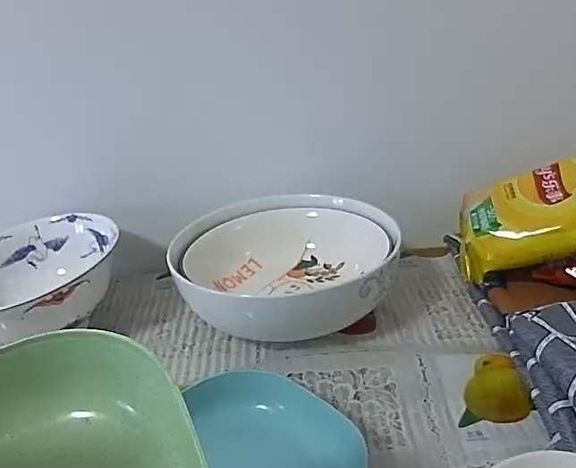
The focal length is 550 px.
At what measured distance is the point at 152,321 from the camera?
0.487m

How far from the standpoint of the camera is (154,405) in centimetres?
14.5

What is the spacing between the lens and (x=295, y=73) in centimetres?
52.2

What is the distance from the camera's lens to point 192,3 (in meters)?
0.490

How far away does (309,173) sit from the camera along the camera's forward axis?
22.03 inches

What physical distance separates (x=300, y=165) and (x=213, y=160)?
0.085 meters

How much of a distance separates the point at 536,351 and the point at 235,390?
0.208 m

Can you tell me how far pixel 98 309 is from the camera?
0.520 meters

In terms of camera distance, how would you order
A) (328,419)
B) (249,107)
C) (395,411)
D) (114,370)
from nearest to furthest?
(114,370) → (328,419) → (395,411) → (249,107)

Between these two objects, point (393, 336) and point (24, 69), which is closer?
point (393, 336)

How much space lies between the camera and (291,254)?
533 millimetres

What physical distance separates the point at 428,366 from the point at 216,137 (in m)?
0.298

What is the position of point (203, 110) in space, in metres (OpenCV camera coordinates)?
(-0.078, -0.123, 0.530)

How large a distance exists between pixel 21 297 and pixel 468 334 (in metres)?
0.429

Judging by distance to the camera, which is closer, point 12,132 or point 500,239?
point 500,239

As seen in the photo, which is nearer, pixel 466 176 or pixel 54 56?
pixel 54 56

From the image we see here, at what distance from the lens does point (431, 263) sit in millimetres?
541

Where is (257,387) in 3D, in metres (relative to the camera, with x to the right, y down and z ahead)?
(-0.020, 0.102, 0.358)

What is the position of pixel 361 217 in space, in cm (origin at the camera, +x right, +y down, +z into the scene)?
(6.7, -1.6, 50.5)

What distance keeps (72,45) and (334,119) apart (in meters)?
0.264

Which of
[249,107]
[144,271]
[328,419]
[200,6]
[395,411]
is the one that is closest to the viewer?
[328,419]

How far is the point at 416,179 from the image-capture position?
565 mm

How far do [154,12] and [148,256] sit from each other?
0.846ft
